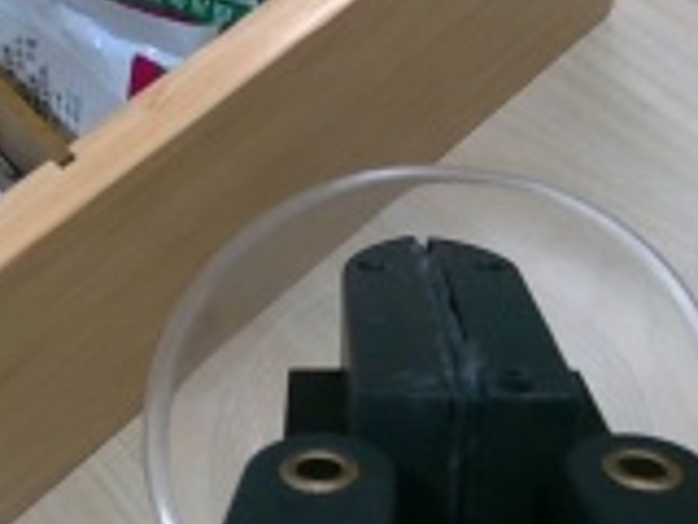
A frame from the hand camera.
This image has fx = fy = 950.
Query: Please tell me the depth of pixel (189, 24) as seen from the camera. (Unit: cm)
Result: ~18 centimetres.
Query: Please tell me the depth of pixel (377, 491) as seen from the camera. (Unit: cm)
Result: ~7 centimetres.
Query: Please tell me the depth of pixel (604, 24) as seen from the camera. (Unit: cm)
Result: ~26 centimetres.
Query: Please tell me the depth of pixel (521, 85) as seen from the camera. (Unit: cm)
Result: ~25 centimetres.
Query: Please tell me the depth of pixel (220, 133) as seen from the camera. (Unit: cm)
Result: ~17 centimetres.
